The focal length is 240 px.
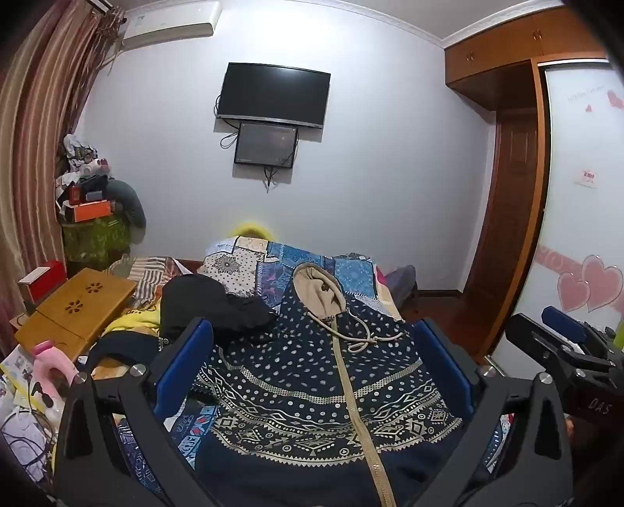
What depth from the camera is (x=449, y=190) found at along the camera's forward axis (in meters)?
1.82

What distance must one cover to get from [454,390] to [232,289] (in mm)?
719

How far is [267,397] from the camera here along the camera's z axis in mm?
354

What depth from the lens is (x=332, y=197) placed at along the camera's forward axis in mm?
1680

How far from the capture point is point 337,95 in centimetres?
143.8

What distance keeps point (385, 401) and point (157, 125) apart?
6.300 ft

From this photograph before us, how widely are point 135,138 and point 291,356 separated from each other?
5.955ft

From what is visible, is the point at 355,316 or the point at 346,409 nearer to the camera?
the point at 346,409

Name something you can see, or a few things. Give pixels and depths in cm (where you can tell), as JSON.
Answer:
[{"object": "wooden lap table", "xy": [74, 308]}, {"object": "navy hooded jacket", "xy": [312, 374], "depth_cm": 40.4}, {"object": "black garment", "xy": [218, 308], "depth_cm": 51.8}, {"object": "patchwork quilt", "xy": [312, 257]}, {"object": "wardrobe", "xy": [507, 195], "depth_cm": 156.2}, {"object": "beige-lined hood", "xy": [318, 289], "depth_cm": 65.8}]

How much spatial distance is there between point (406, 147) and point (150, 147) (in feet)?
6.31

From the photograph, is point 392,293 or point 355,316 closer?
point 355,316

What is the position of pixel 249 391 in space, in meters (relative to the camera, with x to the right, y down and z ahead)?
(-0.115, 0.256, 0.375)

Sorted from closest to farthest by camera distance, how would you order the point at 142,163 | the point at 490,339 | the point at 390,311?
the point at 390,311 → the point at 490,339 → the point at 142,163

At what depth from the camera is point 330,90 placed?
141.6 cm

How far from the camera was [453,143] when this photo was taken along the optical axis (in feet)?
5.55

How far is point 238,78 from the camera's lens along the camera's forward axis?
1226 millimetres

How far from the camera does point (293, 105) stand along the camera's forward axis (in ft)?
4.45

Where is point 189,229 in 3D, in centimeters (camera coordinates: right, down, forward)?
(-89.2, -15.9, 156.7)
